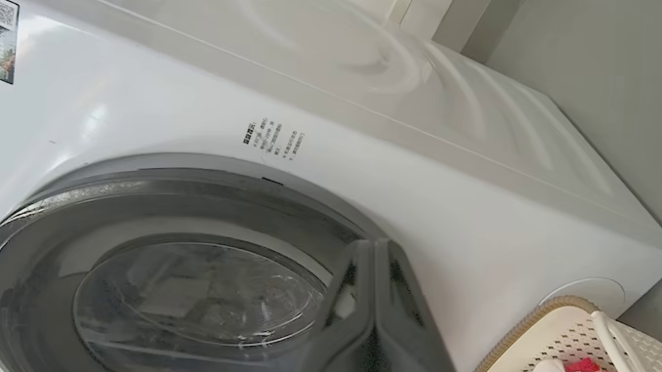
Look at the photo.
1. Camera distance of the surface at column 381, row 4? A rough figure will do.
It's about 135 cm away.
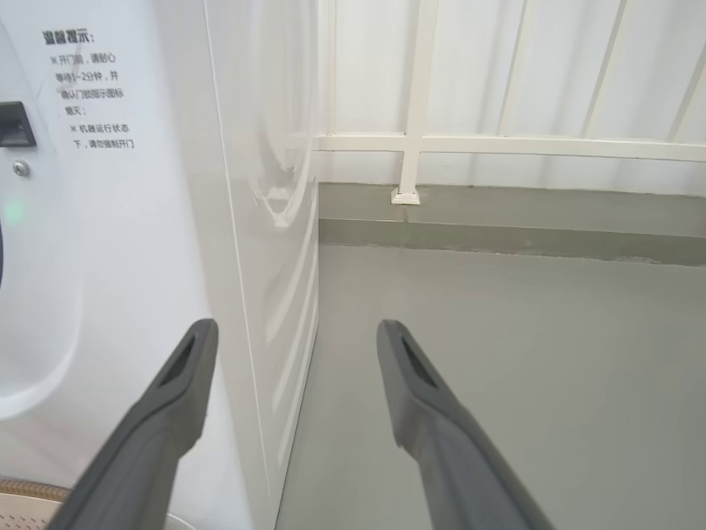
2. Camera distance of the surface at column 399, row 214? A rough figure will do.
It's about 112 cm away.
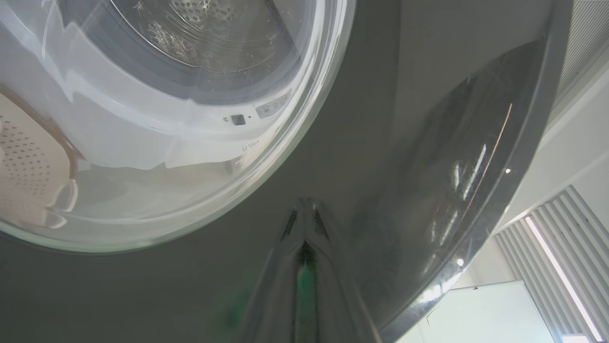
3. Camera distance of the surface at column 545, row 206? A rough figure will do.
It's about 184 cm away.
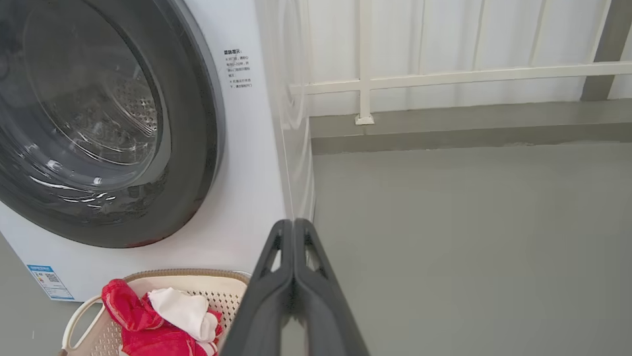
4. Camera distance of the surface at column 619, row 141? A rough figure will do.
It's about 125 cm away.
